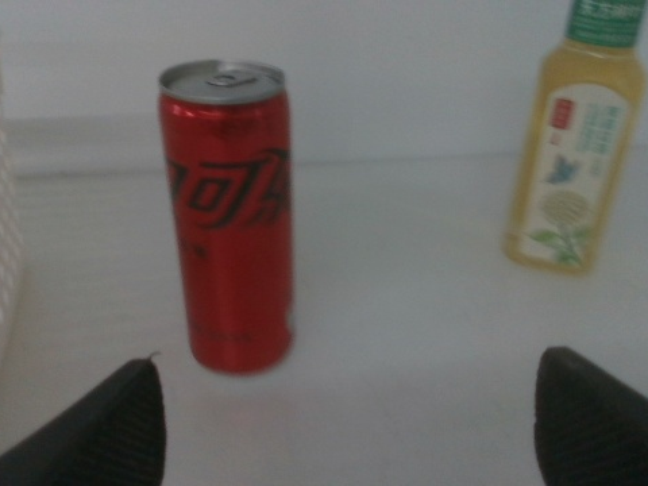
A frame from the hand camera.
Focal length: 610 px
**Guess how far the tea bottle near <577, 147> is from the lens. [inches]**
Around 14.5 in.

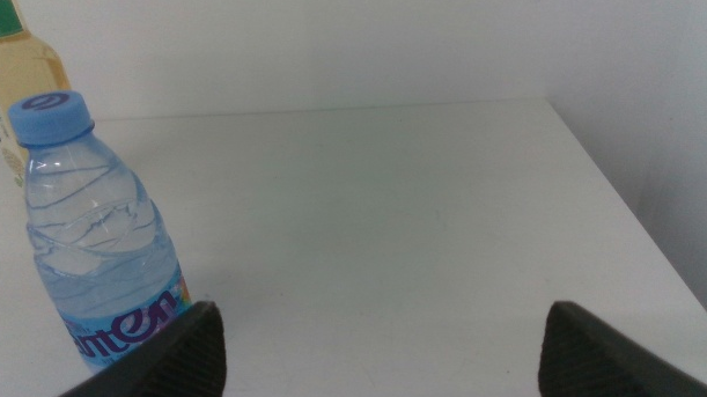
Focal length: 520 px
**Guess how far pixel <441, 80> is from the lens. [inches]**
Around 23.9 in.

